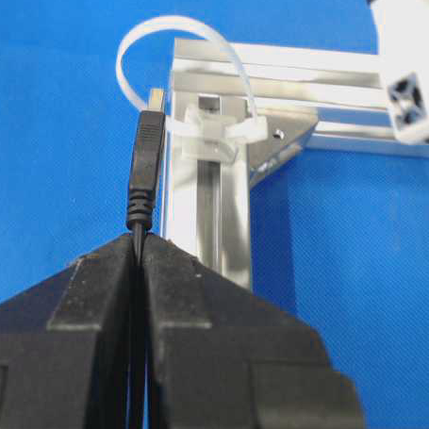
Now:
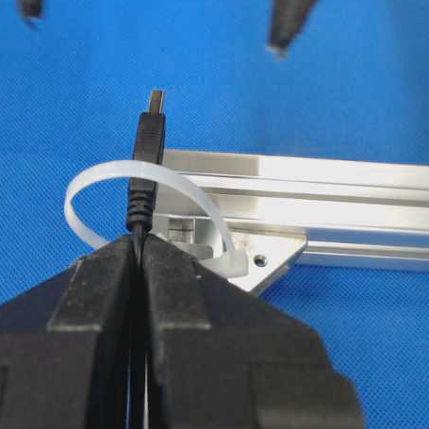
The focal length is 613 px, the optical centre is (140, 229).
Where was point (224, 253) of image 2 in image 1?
[246, 121]
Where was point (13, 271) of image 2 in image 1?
[58, 150]
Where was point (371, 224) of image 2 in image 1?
[376, 106]
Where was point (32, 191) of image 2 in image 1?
[74, 85]
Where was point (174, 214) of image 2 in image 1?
[202, 94]
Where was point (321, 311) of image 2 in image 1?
[329, 187]
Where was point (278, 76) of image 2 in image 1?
out of view
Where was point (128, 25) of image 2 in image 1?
out of view
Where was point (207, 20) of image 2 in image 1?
out of view
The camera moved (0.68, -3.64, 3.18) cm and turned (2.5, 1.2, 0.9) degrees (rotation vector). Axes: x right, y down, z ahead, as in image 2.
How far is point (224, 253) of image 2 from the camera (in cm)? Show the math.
Same point in image 1: (246, 121)
Lens distortion: small
With the camera's turn undone = (246, 121) rotated by (-2.5, -1.2, -0.9) degrees = (231, 147)
Disparity in y = 147 - 253 = -106 px
Pixels from centre = 147 - 229 = -82 px
Depth = (focal length * move down - pixels from centre * move ahead) / disparity = (613 * (-3.64) - (-82) * 3.18) / (-106) = (-2231.32 - (-260.76)) / (-106) = -1970.56 / (-106) = 18.6 cm
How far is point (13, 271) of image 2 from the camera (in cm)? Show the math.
Same point in image 1: (58, 150)
Lens distortion: small
With the camera's turn undone = (58, 150) rotated by (-2.5, -1.2, -0.9) degrees = (44, 178)
Disparity in y = 178 - 271 = -93 px
Pixels from centre = 178 - 229 = -51 px
Depth = (focal length * move down - pixels from centre * move ahead) / disparity = (613 * (-3.64) - (-51) * 3.18) / (-93) = (-2231.32 - (-162.18)) / (-93) = -2069.14 / (-93) = 22.2 cm
